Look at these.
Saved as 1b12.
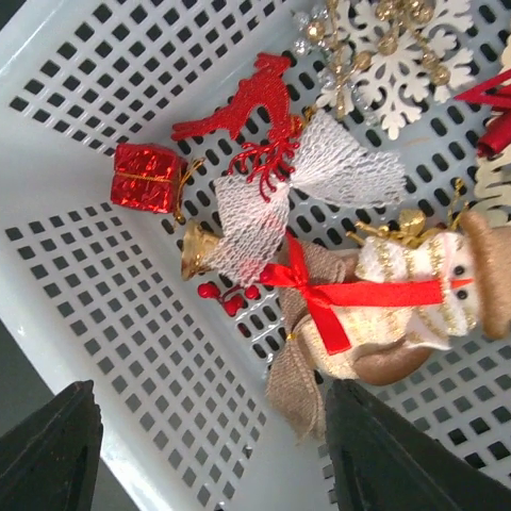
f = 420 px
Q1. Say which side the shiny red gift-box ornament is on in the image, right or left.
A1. left

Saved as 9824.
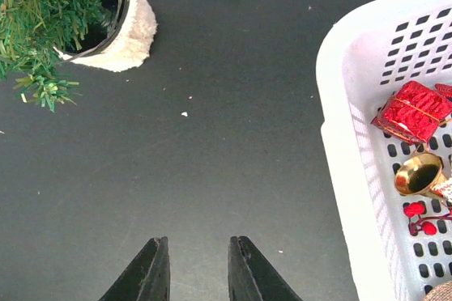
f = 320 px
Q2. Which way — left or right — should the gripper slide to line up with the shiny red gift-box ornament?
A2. right

